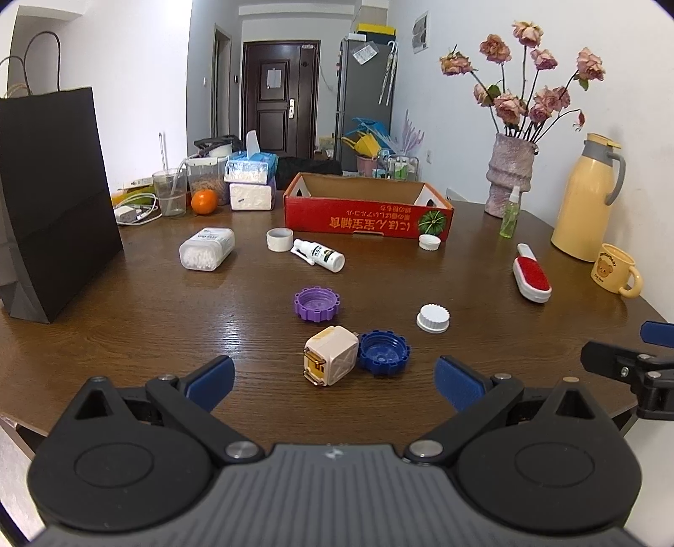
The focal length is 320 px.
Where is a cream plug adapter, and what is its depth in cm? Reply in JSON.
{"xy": [331, 357], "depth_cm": 26.6}
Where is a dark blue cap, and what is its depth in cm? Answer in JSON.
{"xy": [384, 351], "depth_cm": 32.2}
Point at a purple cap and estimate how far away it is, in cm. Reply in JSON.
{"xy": [316, 304], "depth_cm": 38.1}
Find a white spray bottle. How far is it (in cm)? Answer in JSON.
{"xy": [320, 255], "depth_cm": 46.7}
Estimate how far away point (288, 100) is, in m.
4.187
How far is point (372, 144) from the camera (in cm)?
266.0
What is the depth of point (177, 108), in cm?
226.1
